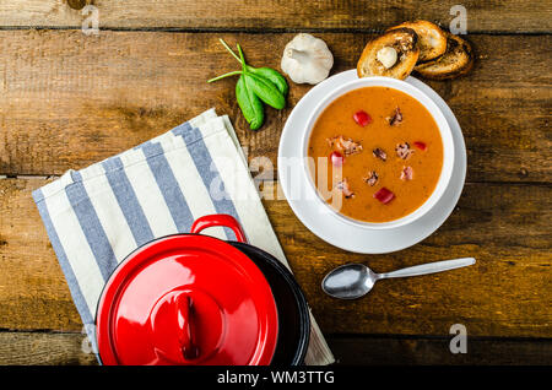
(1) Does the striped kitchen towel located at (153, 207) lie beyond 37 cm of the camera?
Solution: Yes.
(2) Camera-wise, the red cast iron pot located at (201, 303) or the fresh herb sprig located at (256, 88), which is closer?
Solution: The red cast iron pot.
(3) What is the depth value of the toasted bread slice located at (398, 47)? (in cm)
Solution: 84.7 cm.
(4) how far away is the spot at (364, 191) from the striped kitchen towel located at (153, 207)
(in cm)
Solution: 27.0 cm.
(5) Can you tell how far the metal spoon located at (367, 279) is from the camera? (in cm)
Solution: 88.5 cm.
